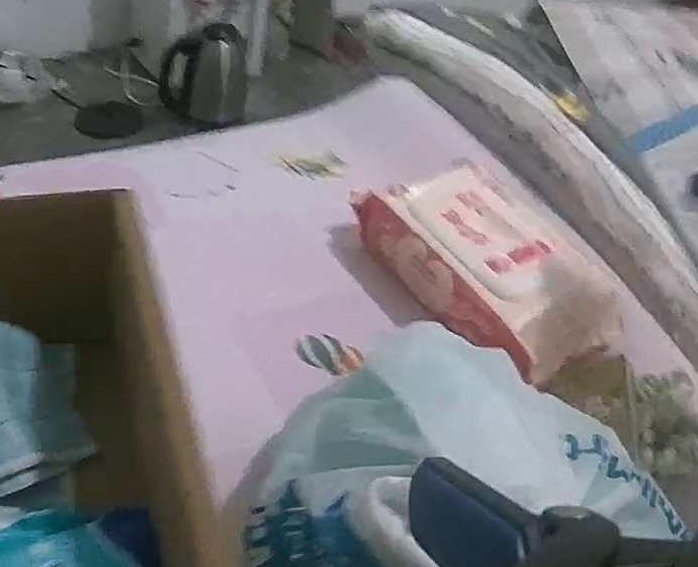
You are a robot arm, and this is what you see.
Q: Who's closer to the camera, point (x=518, y=320) or point (x=164, y=330)?
A: Point (x=164, y=330)
Q: Let me know whether point (x=674, y=448) is farther from the camera than 21 cm. Write 1 for yes and 0 for no.
A: 1
Q: Point (x=33, y=355) to point (x=299, y=563), how far (centimeters)?
A: 19.1 cm
Q: Along the viewing direction, how far away is point (x=299, y=563) (centimeters)?
A: 28.6 cm
Q: Depth check: is point (x=20, y=43) in front of point (x=33, y=355) from the camera's point of view? Write 1 for yes and 0 for no.
A: 0
Q: Where along the depth axis is point (x=34, y=298), counting from the camera (centimeters)?
A: 39.4 cm
Q: Measure the straight-line distance from point (x=674, y=448) to point (x=20, y=43). Use centimeters.
A: 171.7 cm
